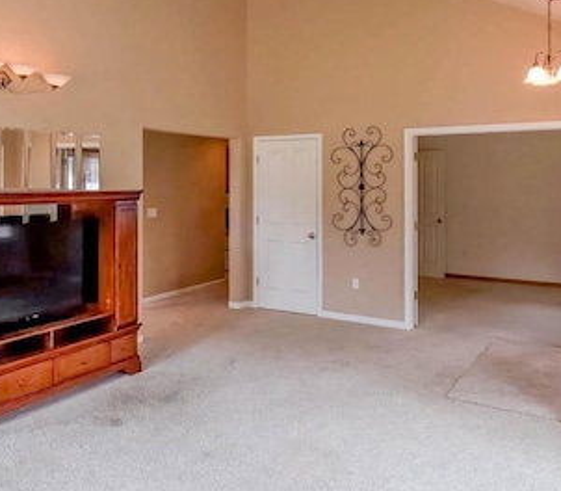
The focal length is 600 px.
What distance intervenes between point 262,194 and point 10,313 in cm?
350

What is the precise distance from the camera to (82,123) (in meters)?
4.88

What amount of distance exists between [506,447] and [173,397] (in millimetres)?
2130

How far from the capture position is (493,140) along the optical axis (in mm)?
8912

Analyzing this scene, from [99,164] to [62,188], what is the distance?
481 millimetres

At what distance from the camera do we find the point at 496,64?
549 cm

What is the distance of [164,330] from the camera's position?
609 centimetres

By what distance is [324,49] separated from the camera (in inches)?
250

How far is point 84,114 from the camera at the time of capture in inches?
192

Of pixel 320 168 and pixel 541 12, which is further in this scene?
pixel 320 168

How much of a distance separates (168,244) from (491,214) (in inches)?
190

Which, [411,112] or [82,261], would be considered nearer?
[82,261]

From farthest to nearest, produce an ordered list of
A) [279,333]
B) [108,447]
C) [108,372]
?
[279,333], [108,372], [108,447]

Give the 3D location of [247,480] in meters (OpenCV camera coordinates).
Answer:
(-0.16, 1.14, 3.12)

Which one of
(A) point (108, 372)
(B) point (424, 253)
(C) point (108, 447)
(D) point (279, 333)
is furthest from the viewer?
(B) point (424, 253)

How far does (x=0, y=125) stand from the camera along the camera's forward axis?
4.27m

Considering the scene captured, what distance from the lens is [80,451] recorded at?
344 centimetres

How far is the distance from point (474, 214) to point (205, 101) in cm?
489

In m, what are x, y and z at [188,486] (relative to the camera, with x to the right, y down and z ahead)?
(-0.45, 1.15, 3.06)

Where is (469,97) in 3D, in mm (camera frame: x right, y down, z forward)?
(1788, -1420, 5657)

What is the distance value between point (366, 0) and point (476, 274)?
15.9 feet

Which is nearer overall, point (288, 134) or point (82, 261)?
point (82, 261)

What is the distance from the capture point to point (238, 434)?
12.0 ft
